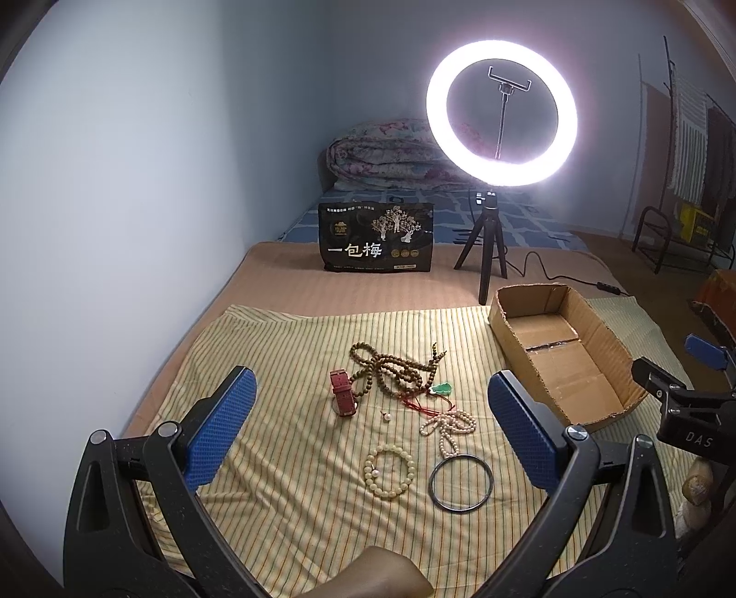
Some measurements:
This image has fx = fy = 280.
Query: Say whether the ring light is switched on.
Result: Yes, it is on
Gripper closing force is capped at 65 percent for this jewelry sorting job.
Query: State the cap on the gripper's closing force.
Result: The closing force is capped at 65 percent.
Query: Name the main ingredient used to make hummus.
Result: Chickpeas
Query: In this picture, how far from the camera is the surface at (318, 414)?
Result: 324 millimeters
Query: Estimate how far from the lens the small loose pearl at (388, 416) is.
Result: 315 millimeters
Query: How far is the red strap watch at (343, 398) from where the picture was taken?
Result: 298 millimeters
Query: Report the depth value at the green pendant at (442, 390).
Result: 342 millimeters
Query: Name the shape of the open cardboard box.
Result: Rectangular
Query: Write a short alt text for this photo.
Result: Beaded jewelry and a red strap lie on a striped cloth between two gripper jaws, with a lit ring light behind.
